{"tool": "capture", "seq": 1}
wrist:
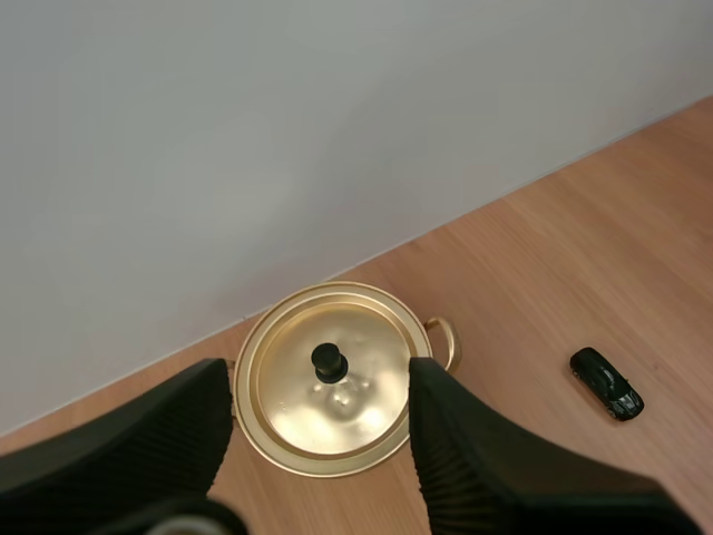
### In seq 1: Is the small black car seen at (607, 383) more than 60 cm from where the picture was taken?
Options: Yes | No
No

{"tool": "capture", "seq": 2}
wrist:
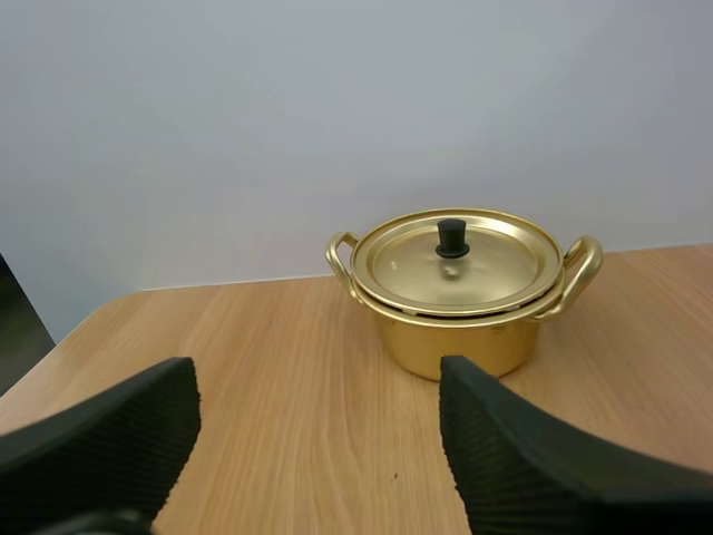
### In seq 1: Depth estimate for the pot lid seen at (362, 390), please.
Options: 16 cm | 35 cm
35 cm

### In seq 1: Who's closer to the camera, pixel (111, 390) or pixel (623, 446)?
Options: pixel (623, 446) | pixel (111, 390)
pixel (623, 446)

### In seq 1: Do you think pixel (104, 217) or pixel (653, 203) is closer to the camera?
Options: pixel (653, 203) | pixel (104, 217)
pixel (104, 217)

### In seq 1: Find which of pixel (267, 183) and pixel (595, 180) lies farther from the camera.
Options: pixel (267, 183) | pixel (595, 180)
pixel (595, 180)

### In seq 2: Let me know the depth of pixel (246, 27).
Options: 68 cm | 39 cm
39 cm

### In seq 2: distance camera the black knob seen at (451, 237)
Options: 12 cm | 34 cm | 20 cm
34 cm

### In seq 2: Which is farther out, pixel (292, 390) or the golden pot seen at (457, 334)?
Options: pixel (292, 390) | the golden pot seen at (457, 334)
pixel (292, 390)

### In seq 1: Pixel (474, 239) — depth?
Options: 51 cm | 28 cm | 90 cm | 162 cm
51 cm

